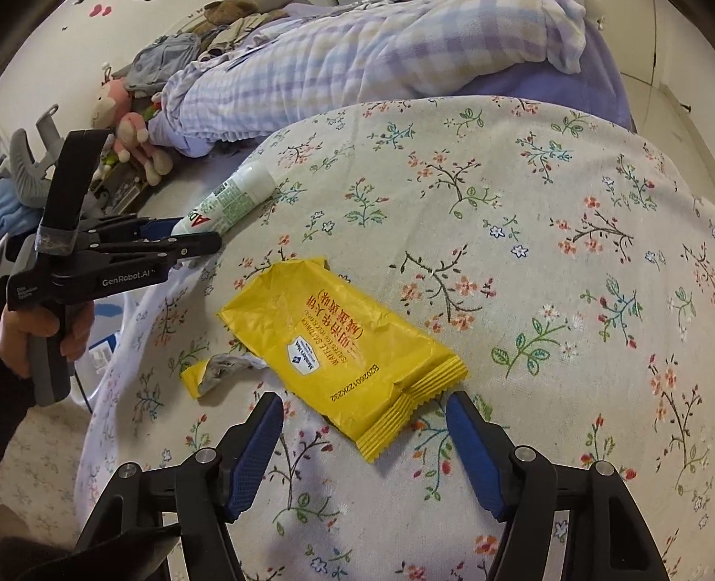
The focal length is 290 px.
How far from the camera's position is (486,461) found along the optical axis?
69 millimetres

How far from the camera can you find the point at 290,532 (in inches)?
4.07

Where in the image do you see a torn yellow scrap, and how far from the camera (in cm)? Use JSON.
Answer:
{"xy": [211, 370], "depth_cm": 15.3}

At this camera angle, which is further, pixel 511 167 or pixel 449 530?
pixel 511 167

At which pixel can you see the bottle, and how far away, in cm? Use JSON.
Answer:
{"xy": [230, 198], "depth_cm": 21.5}

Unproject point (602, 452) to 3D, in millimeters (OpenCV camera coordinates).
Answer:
(109, 68, 81)

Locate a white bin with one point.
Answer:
(101,348)

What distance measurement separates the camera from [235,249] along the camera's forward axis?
0.732 feet

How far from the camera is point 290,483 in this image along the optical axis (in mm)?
118

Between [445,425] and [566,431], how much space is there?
0.187 ft

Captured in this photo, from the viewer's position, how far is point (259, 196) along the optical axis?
0.222 metres

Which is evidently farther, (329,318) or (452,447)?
(329,318)

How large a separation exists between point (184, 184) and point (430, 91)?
1.354 meters

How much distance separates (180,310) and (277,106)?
43.0cm

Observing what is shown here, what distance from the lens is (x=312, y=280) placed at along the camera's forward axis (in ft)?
0.493

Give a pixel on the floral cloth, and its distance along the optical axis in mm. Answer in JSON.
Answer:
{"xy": [555, 252], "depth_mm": 138}

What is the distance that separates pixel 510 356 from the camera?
0.394 feet

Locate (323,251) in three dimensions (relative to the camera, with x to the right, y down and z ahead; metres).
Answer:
(-0.022, -0.025, 0.188)

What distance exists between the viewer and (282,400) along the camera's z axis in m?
0.143

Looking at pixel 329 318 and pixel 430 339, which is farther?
pixel 329 318

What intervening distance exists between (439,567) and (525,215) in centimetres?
19.3

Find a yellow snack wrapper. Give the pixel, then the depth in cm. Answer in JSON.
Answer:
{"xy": [340, 353], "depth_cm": 12.8}
